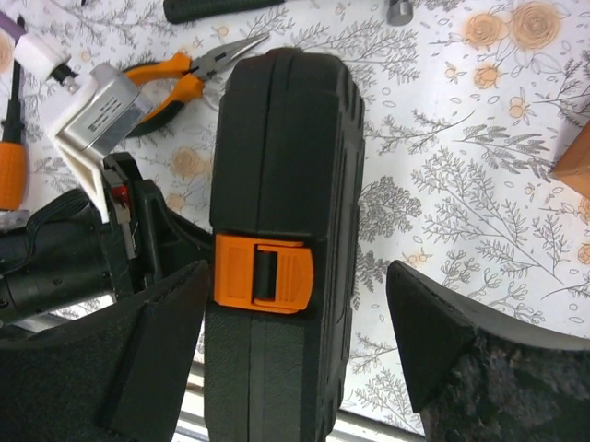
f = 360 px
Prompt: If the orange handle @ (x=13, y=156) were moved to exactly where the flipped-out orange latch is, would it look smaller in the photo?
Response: No.

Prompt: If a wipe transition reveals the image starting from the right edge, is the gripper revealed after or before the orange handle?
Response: Before.

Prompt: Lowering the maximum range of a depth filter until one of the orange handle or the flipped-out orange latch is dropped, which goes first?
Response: The orange handle.

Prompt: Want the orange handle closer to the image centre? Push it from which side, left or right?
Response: Left.

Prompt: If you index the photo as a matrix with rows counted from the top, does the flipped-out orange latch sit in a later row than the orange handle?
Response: Yes.

